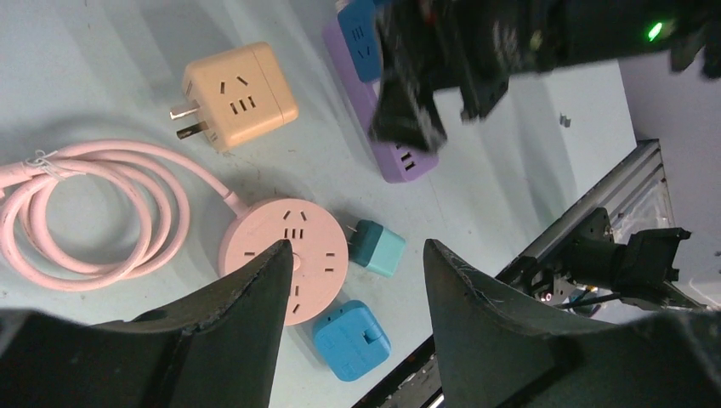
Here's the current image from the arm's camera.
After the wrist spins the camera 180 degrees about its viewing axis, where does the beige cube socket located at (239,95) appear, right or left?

Right.

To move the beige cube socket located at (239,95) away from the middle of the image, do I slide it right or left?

Left.

